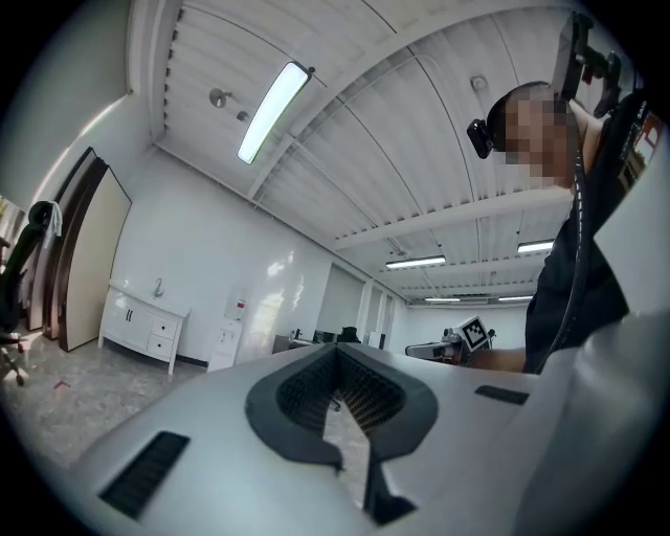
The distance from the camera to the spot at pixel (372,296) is 4.84 meters.
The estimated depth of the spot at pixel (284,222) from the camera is 2.94 meters.
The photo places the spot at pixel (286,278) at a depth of 2.86 meters.
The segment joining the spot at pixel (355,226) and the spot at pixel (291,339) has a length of 2.21 meters.
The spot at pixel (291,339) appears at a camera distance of 2.24 meters.
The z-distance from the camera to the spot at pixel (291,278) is 2.94 meters.
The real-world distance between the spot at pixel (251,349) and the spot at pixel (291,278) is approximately 1.43 meters.
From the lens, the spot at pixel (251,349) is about 2.26 meters away.
